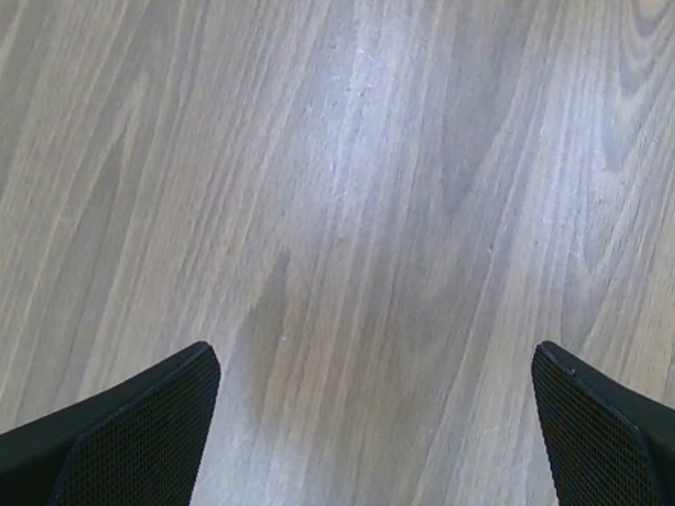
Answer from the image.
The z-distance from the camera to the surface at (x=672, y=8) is 26.8 cm.
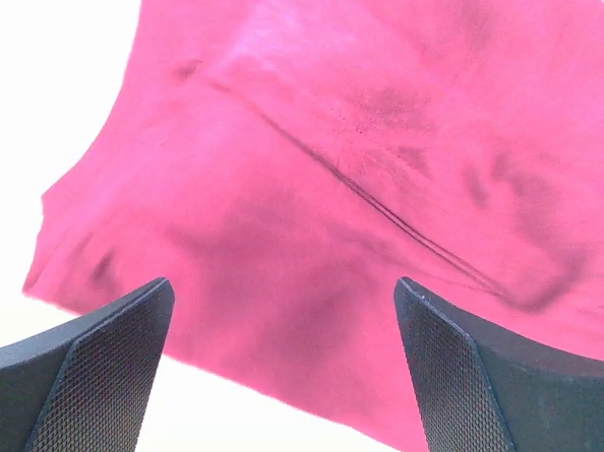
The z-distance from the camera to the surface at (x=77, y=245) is 20.9 cm.
